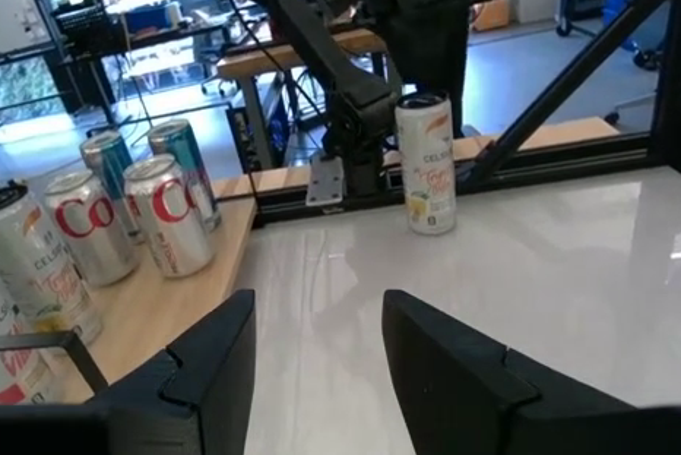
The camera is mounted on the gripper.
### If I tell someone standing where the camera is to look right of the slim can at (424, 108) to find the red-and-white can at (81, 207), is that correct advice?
no

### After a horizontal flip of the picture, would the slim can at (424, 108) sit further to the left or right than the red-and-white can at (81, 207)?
left

